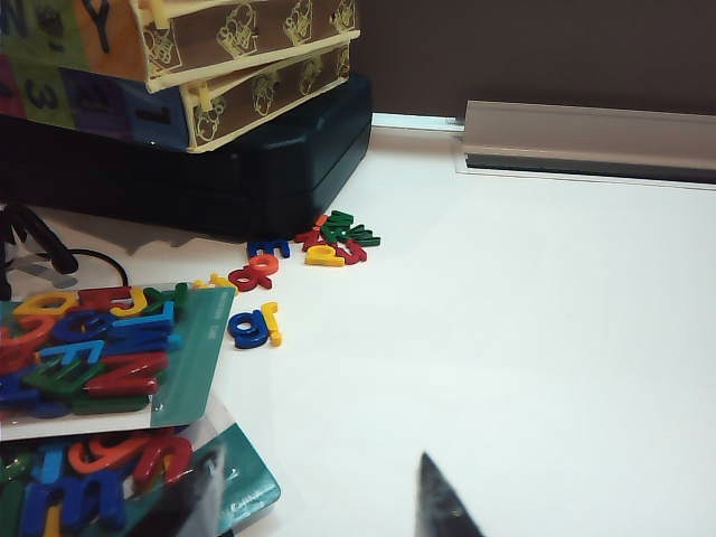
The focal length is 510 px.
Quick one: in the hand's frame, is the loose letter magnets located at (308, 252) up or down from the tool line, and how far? Move the gripper 4.4 inches down.
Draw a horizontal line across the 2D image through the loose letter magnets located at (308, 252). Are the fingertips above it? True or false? False.
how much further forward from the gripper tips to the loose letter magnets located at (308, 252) 12.1 inches more.
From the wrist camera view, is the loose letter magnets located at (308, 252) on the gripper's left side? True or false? true
